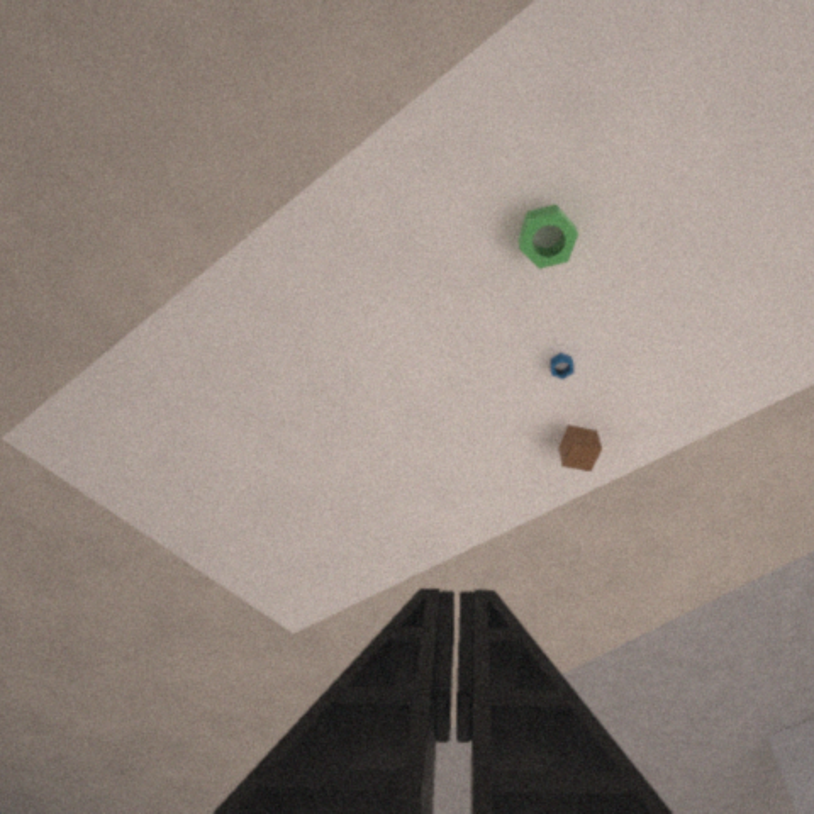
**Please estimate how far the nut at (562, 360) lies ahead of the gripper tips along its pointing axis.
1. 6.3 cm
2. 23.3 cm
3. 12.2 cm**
2

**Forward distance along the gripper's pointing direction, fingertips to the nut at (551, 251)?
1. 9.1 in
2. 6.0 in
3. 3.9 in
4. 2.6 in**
1

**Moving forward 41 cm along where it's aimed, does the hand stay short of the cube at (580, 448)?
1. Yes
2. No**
2

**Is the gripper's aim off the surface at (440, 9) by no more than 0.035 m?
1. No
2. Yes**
1

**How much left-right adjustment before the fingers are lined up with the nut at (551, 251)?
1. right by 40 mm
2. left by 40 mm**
1

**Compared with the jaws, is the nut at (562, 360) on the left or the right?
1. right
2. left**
1

